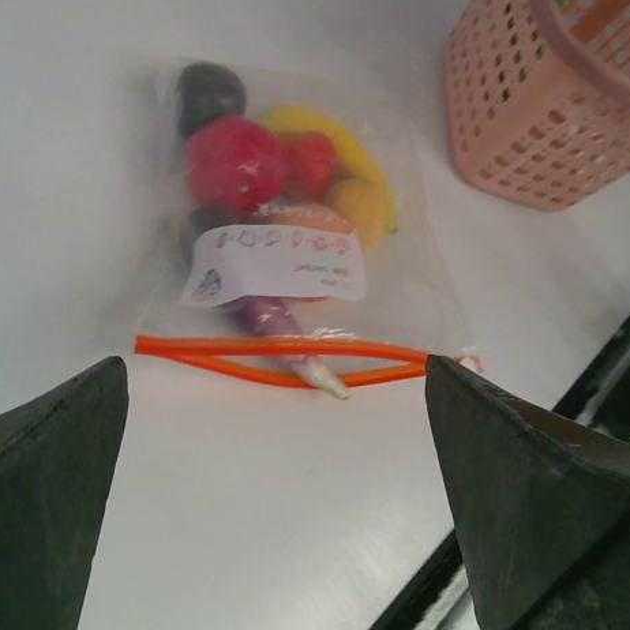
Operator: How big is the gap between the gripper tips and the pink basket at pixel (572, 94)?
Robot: 40.2 centimeters
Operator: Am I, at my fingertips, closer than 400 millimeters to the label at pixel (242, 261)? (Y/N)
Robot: Y
